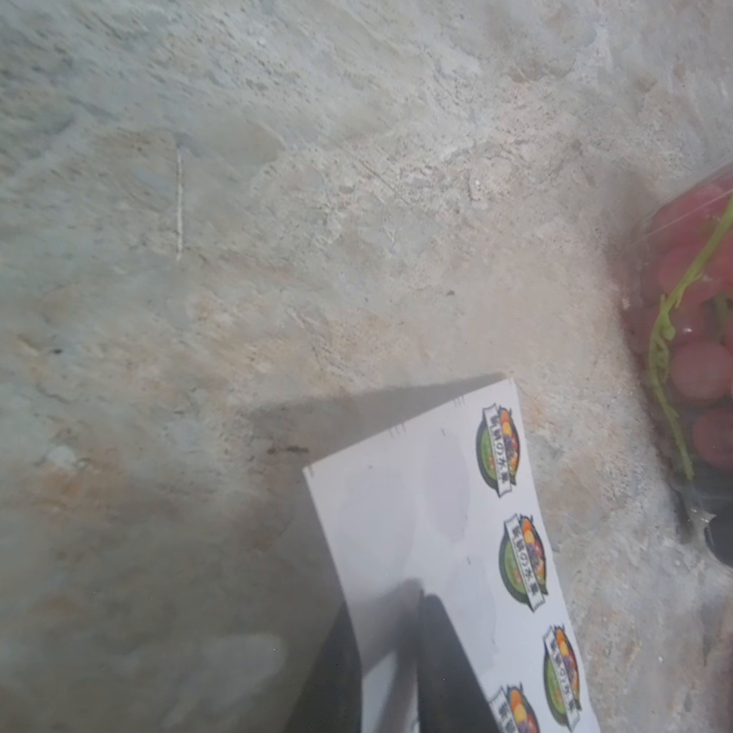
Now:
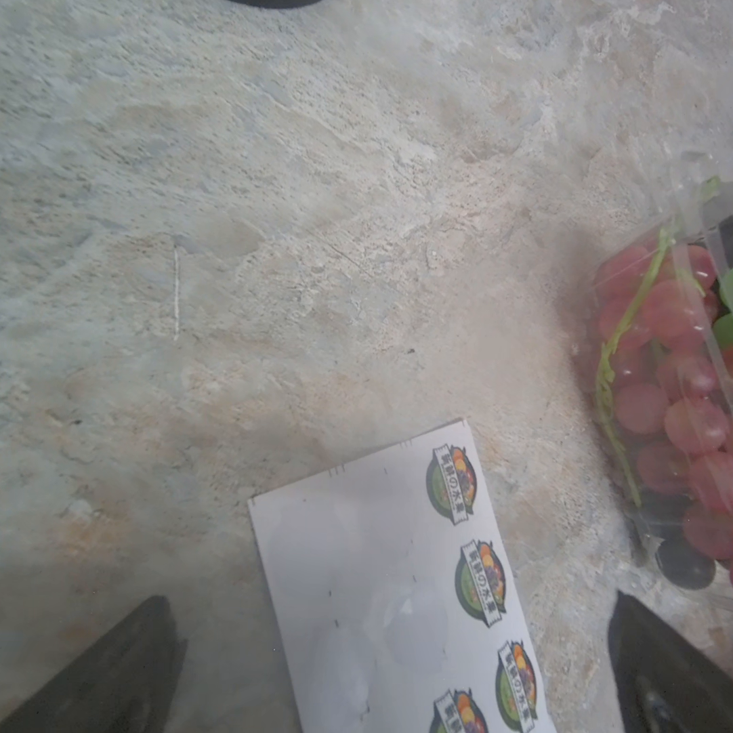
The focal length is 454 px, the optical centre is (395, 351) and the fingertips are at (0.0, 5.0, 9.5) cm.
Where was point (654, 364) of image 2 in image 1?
[718, 322]
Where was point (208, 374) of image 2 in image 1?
[218, 303]
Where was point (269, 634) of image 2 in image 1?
[290, 609]
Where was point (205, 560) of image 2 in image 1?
[213, 523]
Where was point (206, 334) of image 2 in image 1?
[215, 255]
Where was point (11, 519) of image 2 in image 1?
out of view
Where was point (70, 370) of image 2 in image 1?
[47, 287]
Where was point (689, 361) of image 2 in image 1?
out of view
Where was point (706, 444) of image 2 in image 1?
out of view
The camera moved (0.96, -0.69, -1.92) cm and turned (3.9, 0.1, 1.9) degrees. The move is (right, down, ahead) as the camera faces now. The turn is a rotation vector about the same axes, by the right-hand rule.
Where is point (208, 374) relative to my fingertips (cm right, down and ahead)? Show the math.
Match in image 1: (218, 303)
Lens distortion: small, but non-square pixels can throw off triangulation
Estimated depth ≈ 11.4 cm
Right of the camera = (x - centre x) · depth / focal length = (208 - 395) · 11.4 / 454 = -4.7 cm
Down from the camera = (y - centre y) · depth / focal length = (374 - 351) · 11.4 / 454 = 0.6 cm
Offset = (right, down, depth) - fingertips = (-4.7, 0.6, 11.4) - (0.0, 5.0, 9.5) = (-4.7, -4.4, 1.9) cm
Would the fingertips close on that exact spot? no
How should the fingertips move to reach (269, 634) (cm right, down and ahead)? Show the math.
Match in image 1: (290, 609)
Lens distortion: small
Corrected for the turn = (290, 609) rotated by (-3.9, -0.1, -1.9) degrees = (294, 655)
Disparity in x = 294 - 269 = 25 px
Pixels from centre = 294 - 395 = -101 px
Depth = (focal length · move right - pixels from centre · move ahead) / disparity = (454 · 0.96 - (-101) · (-1.92)) / 25 = (435.84 - 193.92) / 25 = 241.92 / 25 = 9.7 cm
Right of the camera ≈ -2.7 cm
Down from the camera ≈ 5.6 cm
Offset = (right, down, depth) - fingertips = (-2.7, 5.6, 9.7) - (0.0, 5.0, 9.5) = (-2.7, 0.6, 0.2) cm
Would the fingertips close on that exact spot? maybe
